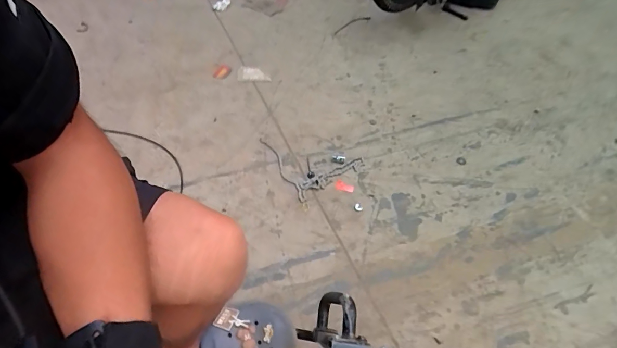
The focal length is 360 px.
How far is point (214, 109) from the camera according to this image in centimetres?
113.7

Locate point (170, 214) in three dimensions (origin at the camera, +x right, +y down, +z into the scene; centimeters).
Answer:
(-12.5, 3.7, 32.6)

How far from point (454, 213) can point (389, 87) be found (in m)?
0.468

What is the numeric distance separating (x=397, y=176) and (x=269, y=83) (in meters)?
0.524

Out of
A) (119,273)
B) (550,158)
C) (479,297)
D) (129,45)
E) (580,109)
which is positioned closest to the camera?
(119,273)

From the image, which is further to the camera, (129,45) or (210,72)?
(129,45)

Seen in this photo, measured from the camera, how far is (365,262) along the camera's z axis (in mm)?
870

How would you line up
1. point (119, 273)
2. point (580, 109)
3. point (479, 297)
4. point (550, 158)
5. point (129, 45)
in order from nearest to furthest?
point (119, 273) < point (479, 297) < point (550, 158) < point (580, 109) < point (129, 45)

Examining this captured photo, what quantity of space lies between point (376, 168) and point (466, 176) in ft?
0.819

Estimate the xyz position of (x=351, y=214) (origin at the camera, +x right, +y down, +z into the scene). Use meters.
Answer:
(0.113, 0.108, 0.949)

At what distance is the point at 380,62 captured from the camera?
4.058 ft

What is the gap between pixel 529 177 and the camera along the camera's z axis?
1.009 metres

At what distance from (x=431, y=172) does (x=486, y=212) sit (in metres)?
0.175

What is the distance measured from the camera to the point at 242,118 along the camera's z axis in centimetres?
113.2

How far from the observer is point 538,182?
0.998 m

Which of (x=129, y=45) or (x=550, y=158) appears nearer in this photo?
(x=550, y=158)

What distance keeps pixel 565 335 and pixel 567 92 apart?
80.0 cm

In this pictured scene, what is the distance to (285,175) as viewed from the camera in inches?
40.25

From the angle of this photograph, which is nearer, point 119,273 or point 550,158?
point 119,273

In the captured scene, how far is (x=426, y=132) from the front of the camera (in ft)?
3.601

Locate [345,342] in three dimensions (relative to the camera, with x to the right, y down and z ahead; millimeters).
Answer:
(49, 220, 471)

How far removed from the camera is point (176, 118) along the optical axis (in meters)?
1.145

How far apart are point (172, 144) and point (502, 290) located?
96.3 centimetres
